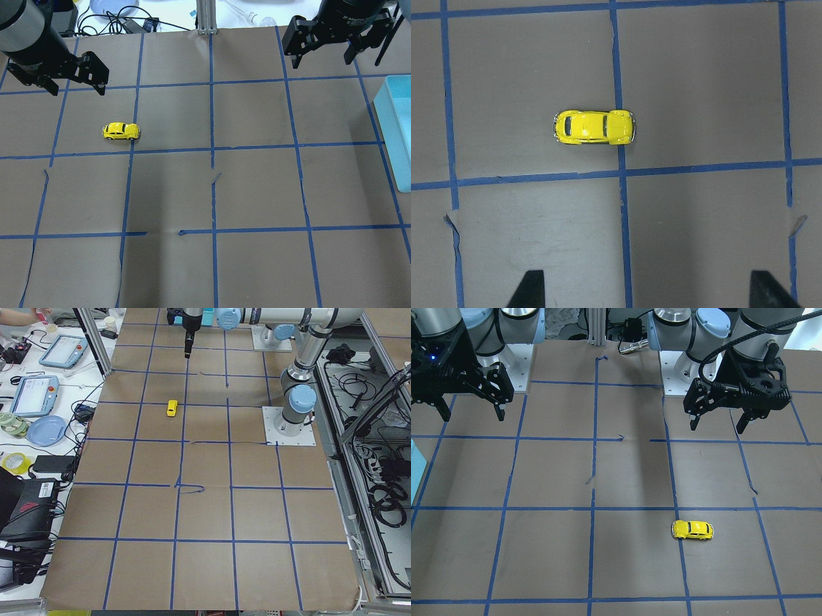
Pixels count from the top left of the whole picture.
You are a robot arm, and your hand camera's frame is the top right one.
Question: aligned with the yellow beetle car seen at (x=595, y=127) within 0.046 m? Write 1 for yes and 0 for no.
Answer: 0

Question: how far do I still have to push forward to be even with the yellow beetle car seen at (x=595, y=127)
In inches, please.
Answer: 11.7 in.

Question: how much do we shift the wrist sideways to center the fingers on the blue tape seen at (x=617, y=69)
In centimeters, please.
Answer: 1.4 cm left.

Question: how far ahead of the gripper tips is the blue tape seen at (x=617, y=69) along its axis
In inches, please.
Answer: 13.2 in.

